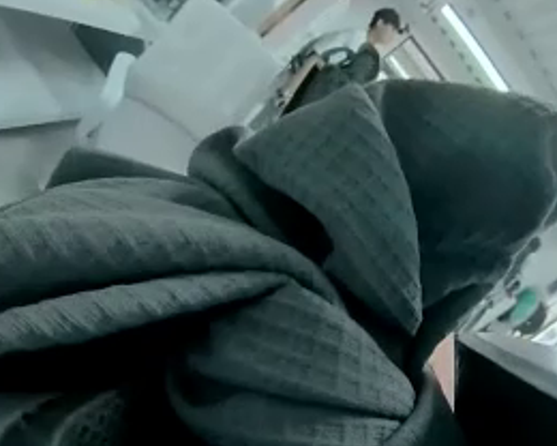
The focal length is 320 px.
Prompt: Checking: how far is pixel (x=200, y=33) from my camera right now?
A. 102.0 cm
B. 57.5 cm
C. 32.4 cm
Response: A

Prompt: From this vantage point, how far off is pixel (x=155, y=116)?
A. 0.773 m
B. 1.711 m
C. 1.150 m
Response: C

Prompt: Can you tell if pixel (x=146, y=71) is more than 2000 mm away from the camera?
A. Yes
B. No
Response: B

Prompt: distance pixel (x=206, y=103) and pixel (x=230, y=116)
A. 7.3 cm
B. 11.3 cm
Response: B

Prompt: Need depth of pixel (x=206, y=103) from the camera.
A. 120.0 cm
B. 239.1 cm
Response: A

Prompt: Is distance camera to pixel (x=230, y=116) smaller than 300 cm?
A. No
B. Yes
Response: B

